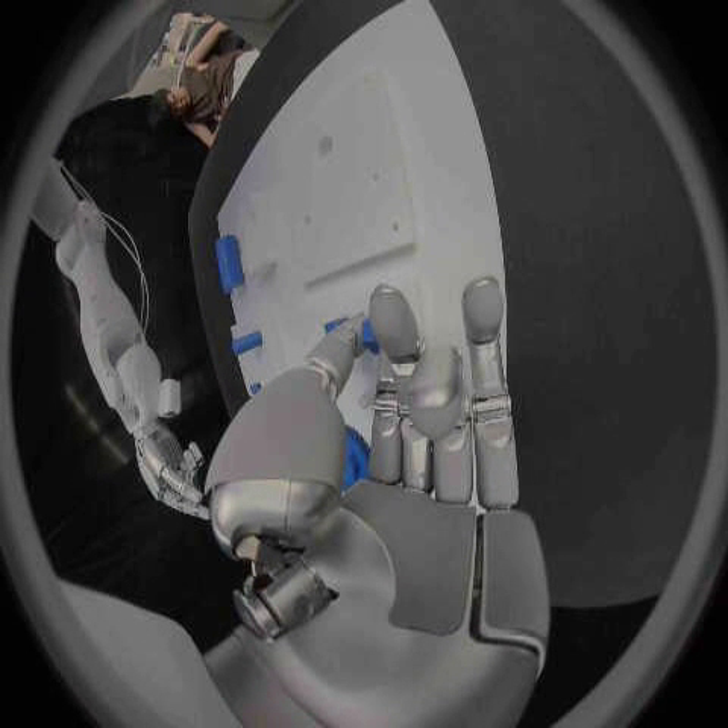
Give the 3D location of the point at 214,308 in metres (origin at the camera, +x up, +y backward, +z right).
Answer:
(0.114, -0.424, -0.378)

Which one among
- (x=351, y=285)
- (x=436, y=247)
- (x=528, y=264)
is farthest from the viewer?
(x=351, y=285)

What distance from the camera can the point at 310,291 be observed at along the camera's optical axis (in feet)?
0.58

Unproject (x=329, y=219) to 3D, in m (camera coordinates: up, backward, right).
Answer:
(0.088, -0.138, -0.027)

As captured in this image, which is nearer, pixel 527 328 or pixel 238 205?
pixel 527 328

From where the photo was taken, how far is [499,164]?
0.07 m

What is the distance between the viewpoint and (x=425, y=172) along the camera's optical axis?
0.09m

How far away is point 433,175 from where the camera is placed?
9.2 cm

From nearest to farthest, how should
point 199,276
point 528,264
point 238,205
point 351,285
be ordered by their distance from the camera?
point 528,264, point 351,285, point 238,205, point 199,276

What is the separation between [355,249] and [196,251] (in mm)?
606

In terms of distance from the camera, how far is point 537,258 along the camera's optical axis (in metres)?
0.08

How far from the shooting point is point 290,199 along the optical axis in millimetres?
157

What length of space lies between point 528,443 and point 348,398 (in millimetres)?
150

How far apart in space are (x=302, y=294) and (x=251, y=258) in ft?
0.33

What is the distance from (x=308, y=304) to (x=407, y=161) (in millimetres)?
126

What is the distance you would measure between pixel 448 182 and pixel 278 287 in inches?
7.24

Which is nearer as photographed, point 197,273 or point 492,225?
point 492,225

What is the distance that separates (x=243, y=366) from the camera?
0.34 metres

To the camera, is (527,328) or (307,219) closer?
(527,328)

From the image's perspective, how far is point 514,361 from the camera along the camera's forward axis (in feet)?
0.33

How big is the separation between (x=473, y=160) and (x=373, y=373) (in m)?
0.13

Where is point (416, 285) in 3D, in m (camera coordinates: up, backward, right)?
(0.039, -0.120, 0.031)

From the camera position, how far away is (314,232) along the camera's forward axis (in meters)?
0.15
